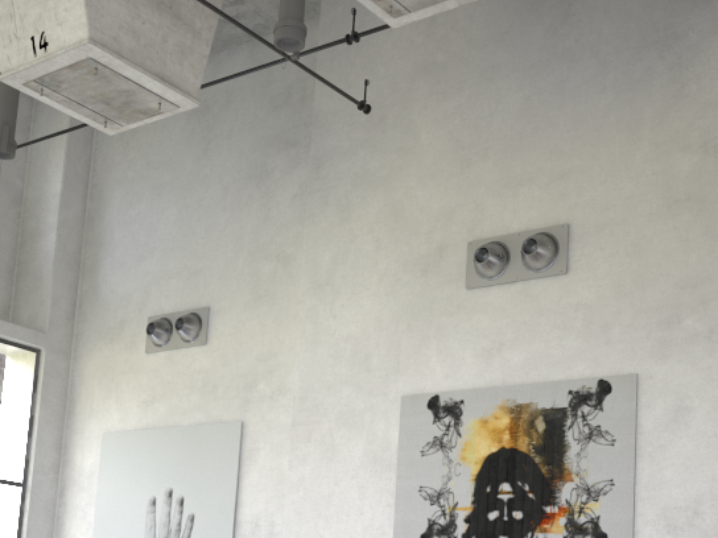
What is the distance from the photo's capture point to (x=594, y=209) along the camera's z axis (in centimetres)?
1045

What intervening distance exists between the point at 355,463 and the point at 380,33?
4523mm

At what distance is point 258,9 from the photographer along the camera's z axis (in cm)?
1389

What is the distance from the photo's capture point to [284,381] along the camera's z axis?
12.6 metres

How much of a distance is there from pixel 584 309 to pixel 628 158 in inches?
52.9

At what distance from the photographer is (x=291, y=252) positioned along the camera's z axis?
13125 millimetres

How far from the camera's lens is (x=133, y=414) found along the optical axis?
549 inches

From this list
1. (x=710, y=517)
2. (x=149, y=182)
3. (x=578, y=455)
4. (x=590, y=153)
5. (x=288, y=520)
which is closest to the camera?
(x=710, y=517)

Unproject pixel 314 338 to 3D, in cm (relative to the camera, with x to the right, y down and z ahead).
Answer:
(-45, 71, 1195)

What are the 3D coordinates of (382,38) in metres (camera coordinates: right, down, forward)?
(0.23, -2.34, 12.58)

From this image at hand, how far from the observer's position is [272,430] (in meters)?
12.5

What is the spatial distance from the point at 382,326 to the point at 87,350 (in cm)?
502

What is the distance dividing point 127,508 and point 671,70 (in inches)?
302

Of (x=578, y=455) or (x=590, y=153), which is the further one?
(x=590, y=153)

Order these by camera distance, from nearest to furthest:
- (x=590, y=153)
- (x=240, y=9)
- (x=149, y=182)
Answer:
(x=590, y=153) < (x=240, y=9) < (x=149, y=182)

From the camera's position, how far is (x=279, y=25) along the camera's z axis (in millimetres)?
8444

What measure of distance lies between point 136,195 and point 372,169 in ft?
13.7

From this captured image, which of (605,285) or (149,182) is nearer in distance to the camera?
(605,285)

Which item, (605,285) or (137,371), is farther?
(137,371)

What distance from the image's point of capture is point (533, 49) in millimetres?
11361

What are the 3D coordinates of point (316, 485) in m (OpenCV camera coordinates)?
(-0.42, 2.15, 11.38)

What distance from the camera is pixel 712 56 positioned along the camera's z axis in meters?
10.2

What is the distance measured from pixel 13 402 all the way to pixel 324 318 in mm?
25269
